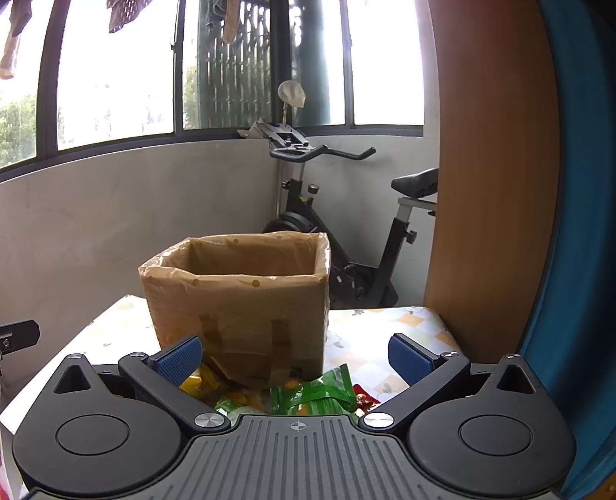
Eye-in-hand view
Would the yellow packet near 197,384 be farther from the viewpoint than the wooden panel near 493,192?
no

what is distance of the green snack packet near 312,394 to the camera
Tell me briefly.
About 0.380 metres.

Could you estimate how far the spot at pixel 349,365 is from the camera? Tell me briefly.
About 0.527 metres from the camera.

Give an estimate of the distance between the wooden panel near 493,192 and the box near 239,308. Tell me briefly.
roughly 0.587 metres

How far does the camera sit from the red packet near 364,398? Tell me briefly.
0.438 metres.

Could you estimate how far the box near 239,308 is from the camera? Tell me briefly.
Maybe 0.403 metres.

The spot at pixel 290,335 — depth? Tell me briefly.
Roughly 0.415 metres from the viewpoint.

